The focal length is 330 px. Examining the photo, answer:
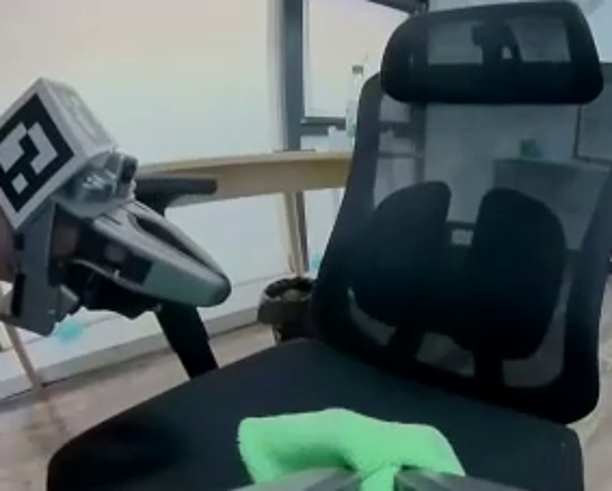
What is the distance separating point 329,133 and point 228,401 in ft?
5.343

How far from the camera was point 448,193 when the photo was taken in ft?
1.455

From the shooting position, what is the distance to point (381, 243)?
49.3 cm

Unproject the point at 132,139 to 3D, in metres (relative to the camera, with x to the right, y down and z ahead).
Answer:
(-0.809, -0.505, 1.506)

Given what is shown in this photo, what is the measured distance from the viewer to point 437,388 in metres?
0.395

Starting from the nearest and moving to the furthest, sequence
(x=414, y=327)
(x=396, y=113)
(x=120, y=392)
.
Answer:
(x=414, y=327) < (x=396, y=113) < (x=120, y=392)

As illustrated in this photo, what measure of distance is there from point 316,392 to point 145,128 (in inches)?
61.05

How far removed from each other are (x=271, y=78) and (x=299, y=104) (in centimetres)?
19.8

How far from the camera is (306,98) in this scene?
177.5 centimetres

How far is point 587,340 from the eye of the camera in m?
0.274

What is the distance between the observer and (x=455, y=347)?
41.2 centimetres

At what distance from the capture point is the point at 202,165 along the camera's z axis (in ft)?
2.176

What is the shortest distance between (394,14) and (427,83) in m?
1.776

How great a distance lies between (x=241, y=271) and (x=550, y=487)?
159.5cm

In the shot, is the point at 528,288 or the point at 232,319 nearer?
the point at 528,288

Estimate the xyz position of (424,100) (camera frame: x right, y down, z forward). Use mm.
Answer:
(196, -259, 537)

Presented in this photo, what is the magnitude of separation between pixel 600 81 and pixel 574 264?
280 mm

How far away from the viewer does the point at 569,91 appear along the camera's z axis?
367 mm

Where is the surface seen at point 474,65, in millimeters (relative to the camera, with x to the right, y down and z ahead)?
(258, -306, 472)

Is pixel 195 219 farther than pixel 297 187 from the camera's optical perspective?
Yes

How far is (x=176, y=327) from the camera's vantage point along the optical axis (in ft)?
1.362

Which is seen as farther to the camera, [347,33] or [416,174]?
[347,33]

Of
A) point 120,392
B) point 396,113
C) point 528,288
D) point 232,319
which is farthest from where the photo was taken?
point 232,319
